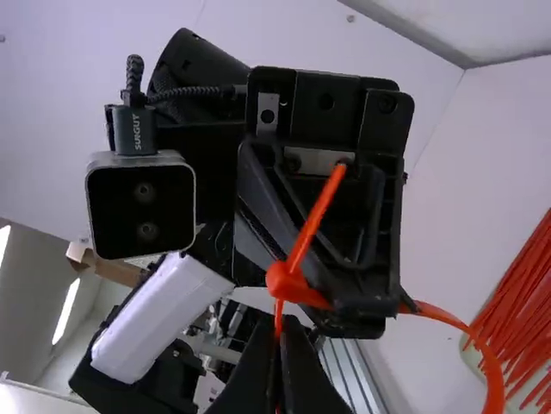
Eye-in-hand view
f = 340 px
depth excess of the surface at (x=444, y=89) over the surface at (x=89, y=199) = 66 cm
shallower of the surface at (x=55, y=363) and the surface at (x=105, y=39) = The surface at (x=105, y=39)
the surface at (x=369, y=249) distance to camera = 10 cm
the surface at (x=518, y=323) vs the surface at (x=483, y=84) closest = The surface at (x=518, y=323)
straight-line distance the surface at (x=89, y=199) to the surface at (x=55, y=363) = 517 cm
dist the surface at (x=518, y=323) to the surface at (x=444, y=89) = 57 cm
